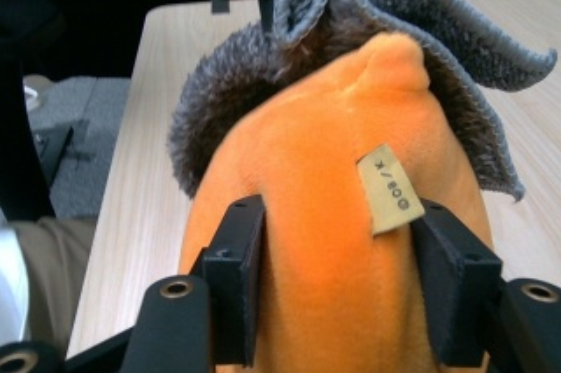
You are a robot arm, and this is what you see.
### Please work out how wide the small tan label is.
0.4 inches

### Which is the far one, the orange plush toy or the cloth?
the cloth

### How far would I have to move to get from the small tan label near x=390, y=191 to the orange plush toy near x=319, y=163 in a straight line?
0.7 inches

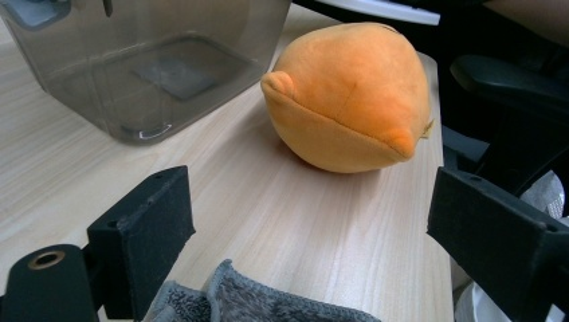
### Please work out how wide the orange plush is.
4.7 inches

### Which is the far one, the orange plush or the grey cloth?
the orange plush

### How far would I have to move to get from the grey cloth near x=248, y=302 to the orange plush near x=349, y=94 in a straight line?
5.3 inches

